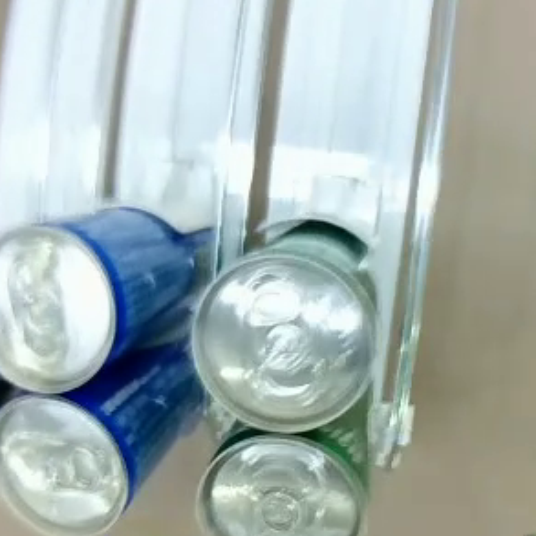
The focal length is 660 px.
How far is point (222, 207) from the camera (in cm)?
29.9
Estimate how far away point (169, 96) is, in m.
0.289
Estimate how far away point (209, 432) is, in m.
0.341
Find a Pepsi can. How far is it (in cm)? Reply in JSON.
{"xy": [70, 293], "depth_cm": 17.7}
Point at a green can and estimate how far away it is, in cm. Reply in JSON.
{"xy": [282, 494], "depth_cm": 18.8}
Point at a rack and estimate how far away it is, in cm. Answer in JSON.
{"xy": [143, 63], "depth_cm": 28.5}
